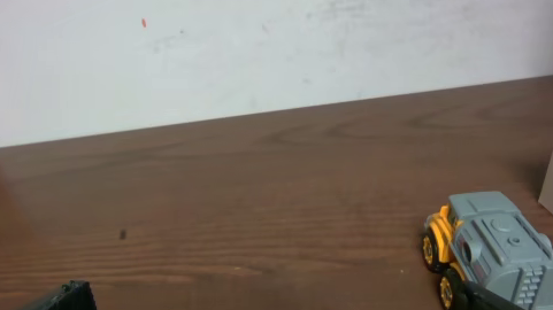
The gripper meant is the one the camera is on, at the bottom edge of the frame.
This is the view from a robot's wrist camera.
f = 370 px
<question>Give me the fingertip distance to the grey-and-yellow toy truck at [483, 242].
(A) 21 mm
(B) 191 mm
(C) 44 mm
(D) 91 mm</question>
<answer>(B)</answer>
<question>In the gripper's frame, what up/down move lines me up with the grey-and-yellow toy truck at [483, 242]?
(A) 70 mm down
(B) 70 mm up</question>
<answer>(A)</answer>
